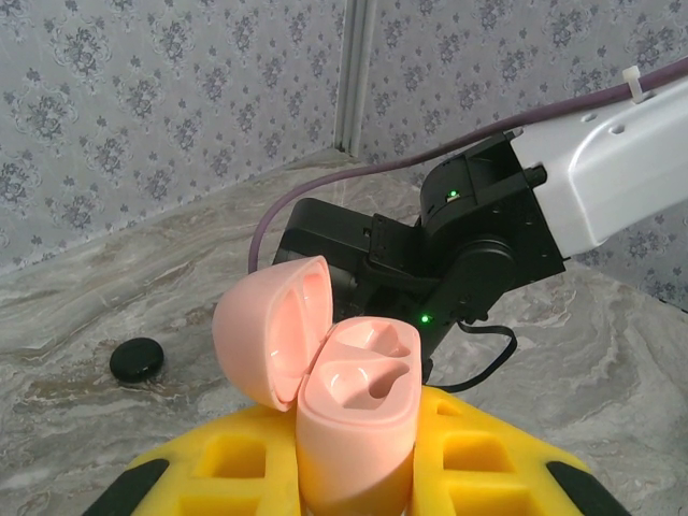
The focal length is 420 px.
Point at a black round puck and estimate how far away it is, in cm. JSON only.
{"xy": [137, 359], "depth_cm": 41.3}
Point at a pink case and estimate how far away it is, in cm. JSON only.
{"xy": [355, 450], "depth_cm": 6.2}
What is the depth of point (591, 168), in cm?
17.6
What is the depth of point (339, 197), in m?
0.74
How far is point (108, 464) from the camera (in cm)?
35.0
